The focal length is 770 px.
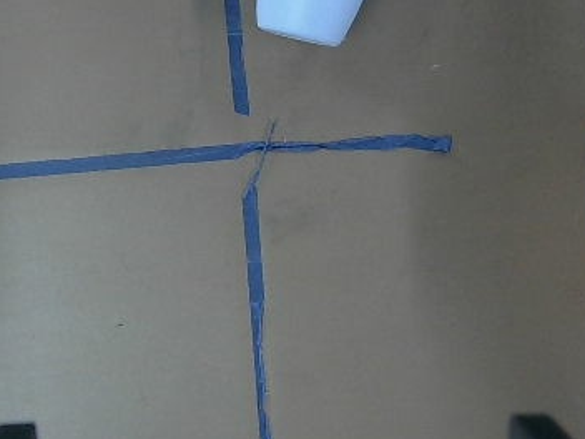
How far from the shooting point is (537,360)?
54.0cm

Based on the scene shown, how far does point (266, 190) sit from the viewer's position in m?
0.510

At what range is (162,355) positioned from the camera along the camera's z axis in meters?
0.515

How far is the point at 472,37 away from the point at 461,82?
0.099 ft

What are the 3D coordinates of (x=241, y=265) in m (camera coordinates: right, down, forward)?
(-0.034, 0.030, 0.513)

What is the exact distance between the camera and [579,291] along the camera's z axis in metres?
0.537

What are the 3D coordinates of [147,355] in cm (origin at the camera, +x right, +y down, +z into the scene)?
(-9.7, 9.0, 51.4)

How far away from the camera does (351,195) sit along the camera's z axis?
515 mm

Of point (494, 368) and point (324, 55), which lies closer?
point (324, 55)

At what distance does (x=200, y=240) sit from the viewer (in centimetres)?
50.9

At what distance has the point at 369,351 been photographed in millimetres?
528

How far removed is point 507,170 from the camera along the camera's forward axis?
0.523 m

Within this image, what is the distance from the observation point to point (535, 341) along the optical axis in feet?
1.766

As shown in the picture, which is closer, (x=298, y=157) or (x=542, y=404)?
(x=298, y=157)

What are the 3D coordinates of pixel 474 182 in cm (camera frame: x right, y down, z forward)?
(11.9, -2.5, 52.2)

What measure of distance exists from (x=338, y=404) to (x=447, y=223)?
5.53 inches

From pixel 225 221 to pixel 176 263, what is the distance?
0.138 ft

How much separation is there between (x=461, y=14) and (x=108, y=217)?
10.48 inches

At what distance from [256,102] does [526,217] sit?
19.2 cm

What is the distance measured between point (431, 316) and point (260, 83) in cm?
19.1
